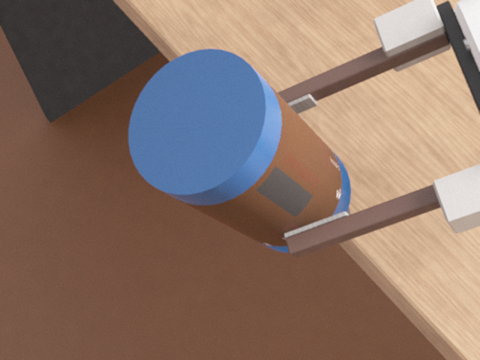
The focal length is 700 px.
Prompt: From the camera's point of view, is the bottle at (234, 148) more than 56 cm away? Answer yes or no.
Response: No

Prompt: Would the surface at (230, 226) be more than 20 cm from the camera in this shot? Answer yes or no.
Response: Yes

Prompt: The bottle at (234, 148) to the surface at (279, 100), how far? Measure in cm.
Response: 3.2 cm

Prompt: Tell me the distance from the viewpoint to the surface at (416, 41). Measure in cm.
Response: 30.4 cm

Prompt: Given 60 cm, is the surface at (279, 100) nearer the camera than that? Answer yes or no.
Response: Yes

